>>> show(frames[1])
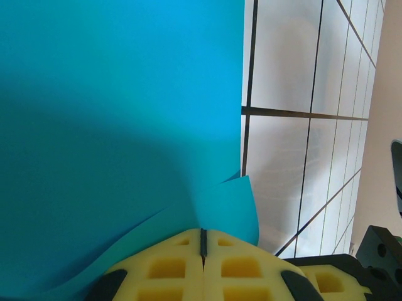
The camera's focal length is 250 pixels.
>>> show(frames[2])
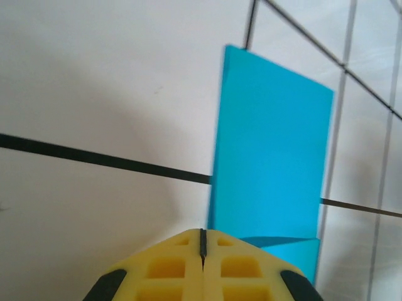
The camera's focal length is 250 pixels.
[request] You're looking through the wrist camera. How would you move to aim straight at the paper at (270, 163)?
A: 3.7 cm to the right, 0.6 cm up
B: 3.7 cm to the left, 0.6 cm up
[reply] A: 3.7 cm to the right, 0.6 cm up
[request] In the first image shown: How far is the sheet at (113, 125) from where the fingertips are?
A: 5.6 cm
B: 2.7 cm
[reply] A: 5.6 cm
